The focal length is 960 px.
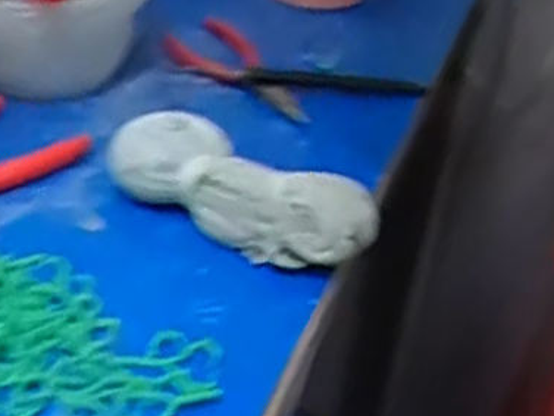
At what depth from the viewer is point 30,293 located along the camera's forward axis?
0.42 m

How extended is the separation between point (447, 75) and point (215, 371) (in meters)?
0.58

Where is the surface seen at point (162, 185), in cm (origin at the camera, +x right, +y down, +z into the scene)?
(-5.7, -1.1, 47.3)

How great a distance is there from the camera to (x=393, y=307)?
3.420ft

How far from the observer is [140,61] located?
1.956 feet

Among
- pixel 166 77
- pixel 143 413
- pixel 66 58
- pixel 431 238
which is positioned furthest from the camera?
pixel 431 238

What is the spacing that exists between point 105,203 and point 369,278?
0.56 metres

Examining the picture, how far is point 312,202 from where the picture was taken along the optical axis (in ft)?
1.46

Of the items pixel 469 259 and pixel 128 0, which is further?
pixel 469 259

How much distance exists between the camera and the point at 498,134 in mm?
991

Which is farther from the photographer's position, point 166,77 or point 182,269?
point 166,77

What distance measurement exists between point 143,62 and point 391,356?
23.57 inches

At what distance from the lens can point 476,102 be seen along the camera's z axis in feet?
3.12

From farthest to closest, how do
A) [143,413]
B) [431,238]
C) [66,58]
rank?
1. [431,238]
2. [66,58]
3. [143,413]

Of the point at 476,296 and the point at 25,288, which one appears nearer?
the point at 25,288

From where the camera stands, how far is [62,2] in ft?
1.64

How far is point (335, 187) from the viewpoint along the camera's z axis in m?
0.45

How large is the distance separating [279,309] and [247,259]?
0.04 metres

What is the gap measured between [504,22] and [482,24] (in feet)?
0.07

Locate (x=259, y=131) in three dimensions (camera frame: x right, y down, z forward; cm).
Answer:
(-1.1, -4.5, 56.8)

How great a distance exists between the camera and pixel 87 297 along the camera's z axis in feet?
1.39

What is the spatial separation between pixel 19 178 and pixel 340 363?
67.5 cm

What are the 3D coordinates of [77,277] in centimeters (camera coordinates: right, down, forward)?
(-9.2, 3.2, 43.3)
